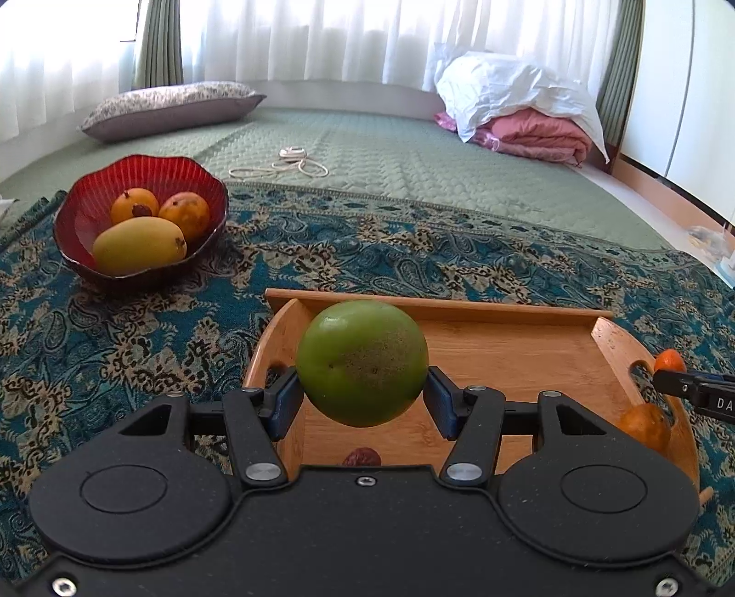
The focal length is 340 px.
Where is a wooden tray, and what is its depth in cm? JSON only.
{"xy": [514, 349], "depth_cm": 29.1}
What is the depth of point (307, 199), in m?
0.52
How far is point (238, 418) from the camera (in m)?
0.08
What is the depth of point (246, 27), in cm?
113.7
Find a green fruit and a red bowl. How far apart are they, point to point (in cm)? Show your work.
Green fruit: pixel (361, 363), depth ≈ 12.4 cm
Red bowl: pixel (92, 215), depth ≈ 30.5 cm
Offset in the image plane ≈ 34.4 cm
Depth offset = 30.5 - 12.4 = 18.1 cm
Total distance = √(offset in the image plane² + depth offset²) = √(34.4² + 18.1²) = 38.9 cm
